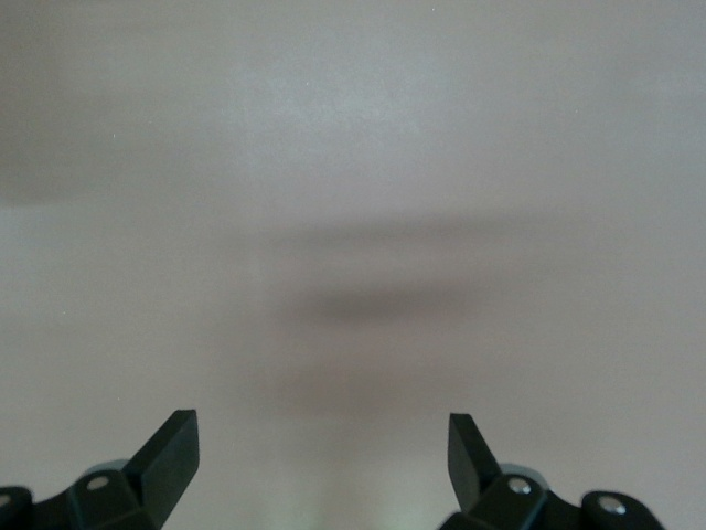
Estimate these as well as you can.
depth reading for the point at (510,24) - 467 mm
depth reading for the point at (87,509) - 98 mm
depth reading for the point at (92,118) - 504 mm
